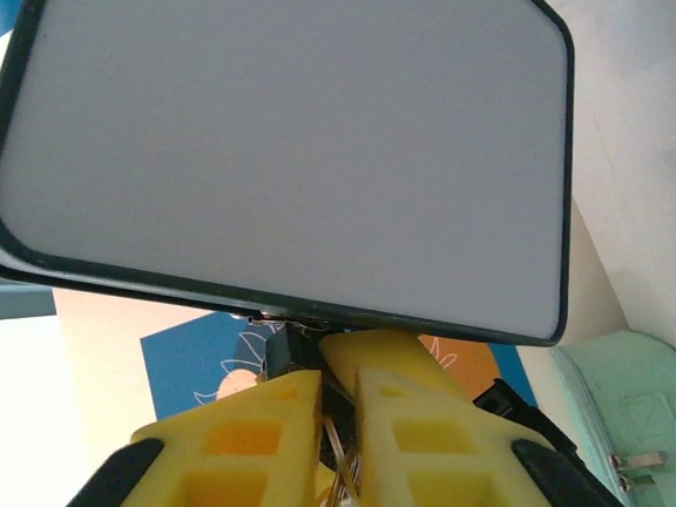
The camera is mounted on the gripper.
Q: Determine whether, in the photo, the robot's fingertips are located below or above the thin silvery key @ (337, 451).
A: Above.
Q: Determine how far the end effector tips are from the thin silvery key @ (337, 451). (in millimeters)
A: 16 mm.
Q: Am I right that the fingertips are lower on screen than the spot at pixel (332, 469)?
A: No.
